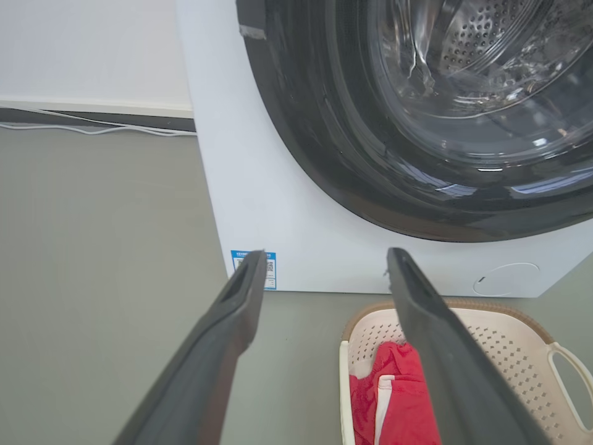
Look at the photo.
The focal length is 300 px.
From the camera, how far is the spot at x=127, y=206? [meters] About 0.756m
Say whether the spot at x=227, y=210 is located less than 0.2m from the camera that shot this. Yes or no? No
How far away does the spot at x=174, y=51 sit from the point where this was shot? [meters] About 0.794m
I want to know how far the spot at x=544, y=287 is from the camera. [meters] About 0.545m
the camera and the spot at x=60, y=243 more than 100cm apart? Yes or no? No
